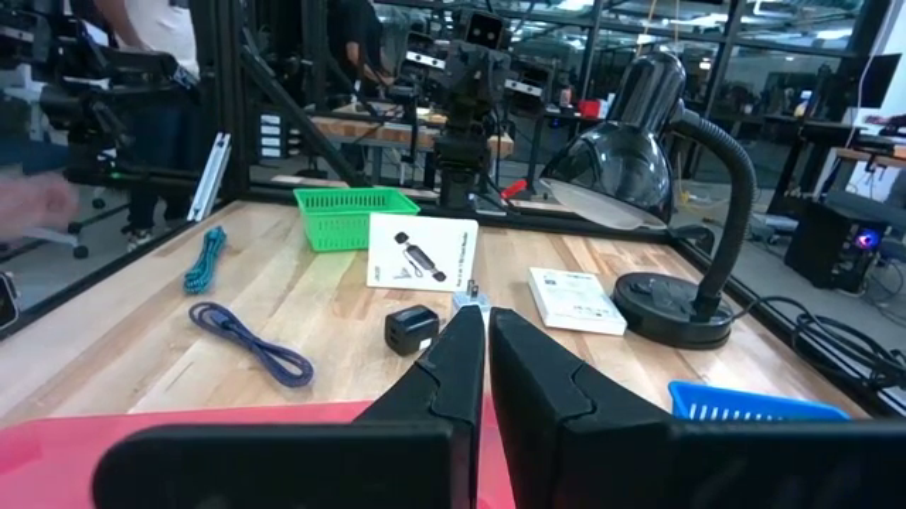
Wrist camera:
If the matt white card at 419,253 tows the gloss-black lamp at 633,159 behind it, which way is the pair heading in the image, right or left? Left.
To crop the gloss-black lamp at 633,159 out of this picture while leaving the matt white card at 419,253 in, which edge, left or right, should the crop come from? Right.
If a printer prints this photo starting from its top edge, which of the matt white card at 419,253 or the gloss-black lamp at 633,159 gets printed first? The gloss-black lamp.
